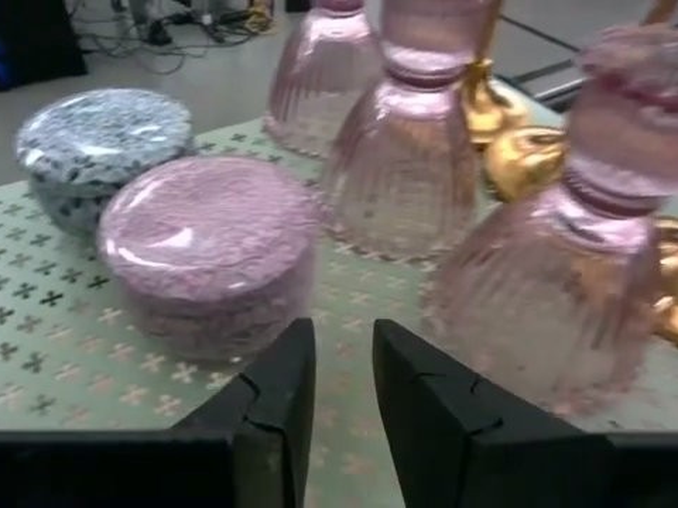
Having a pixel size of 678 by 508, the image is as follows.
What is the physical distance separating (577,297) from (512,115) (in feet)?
0.423

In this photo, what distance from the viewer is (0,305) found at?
145 mm

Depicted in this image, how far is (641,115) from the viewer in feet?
0.327

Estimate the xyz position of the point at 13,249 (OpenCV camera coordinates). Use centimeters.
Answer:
(-12.3, -0.2, 16.2)

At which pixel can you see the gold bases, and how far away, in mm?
(540, 147), 207 mm

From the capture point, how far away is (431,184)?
17.4 cm

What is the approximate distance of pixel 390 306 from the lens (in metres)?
0.167

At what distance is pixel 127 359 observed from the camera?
13.8 cm

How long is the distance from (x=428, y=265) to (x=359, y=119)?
63mm

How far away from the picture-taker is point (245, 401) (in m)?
0.065

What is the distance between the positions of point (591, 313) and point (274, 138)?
0.154 metres

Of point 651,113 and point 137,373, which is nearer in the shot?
point 651,113

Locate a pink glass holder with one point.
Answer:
[582, 268]

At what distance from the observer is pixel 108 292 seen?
0.154 metres

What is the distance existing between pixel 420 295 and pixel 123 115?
0.391 feet

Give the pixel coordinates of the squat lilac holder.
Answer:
(208,240)

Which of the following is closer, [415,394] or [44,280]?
[415,394]

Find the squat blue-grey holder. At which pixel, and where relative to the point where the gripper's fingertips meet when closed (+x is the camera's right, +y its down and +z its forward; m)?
[105, 141], offset (-0.071, -0.054, 0.022)

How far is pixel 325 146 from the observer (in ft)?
0.698

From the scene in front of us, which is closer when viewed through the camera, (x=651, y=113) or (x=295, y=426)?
(x=295, y=426)

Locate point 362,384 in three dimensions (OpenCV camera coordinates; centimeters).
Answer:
(0.7, 4.0, 14.0)
